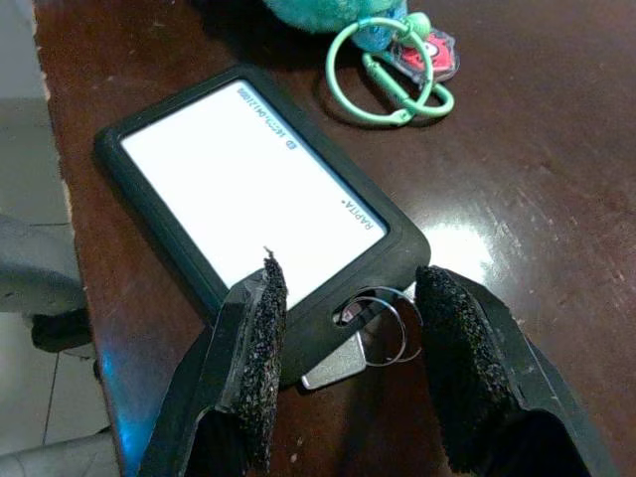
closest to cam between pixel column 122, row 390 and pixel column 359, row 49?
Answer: pixel column 122, row 390
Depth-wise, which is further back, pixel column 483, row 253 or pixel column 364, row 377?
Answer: pixel column 483, row 253
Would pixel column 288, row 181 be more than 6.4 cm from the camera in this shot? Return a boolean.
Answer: true
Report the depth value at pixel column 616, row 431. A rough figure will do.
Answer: about 11 cm
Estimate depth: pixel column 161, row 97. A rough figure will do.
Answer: about 15 cm
